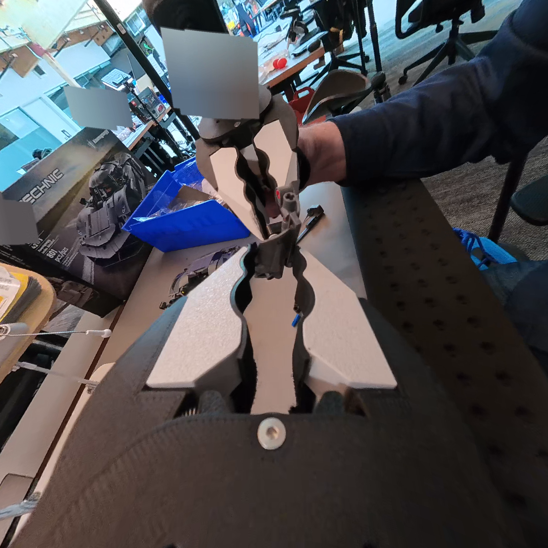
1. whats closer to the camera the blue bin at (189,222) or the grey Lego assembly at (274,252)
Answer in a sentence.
I'd say the grey Lego assembly.
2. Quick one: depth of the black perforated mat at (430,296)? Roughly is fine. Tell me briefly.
Close to 8 inches.
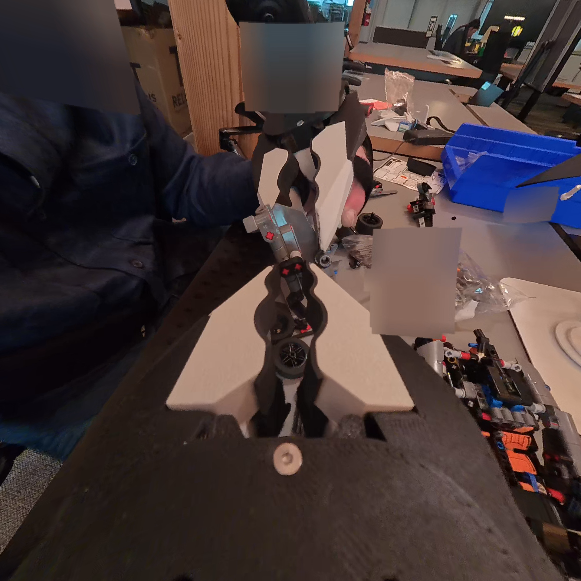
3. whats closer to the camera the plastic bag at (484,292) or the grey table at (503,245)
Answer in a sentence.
I'd say the plastic bag.
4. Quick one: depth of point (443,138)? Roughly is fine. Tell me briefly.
Close to 26 inches.
